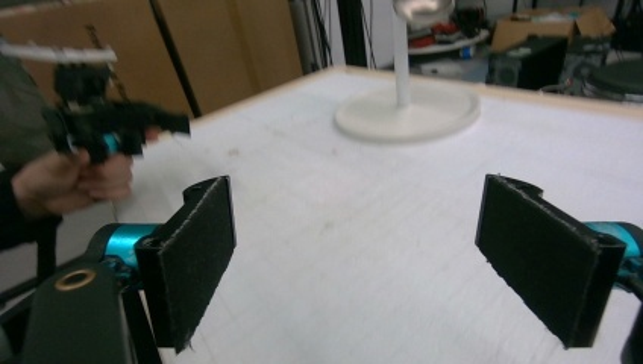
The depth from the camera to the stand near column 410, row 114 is 44.8 centimetres.
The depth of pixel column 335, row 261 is 26.7 centimetres.
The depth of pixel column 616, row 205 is 26.0 centimetres.
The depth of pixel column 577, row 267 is 6.3 centimetres.
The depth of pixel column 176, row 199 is 40.0 centimetres.
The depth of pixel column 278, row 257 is 28.4 centimetres.
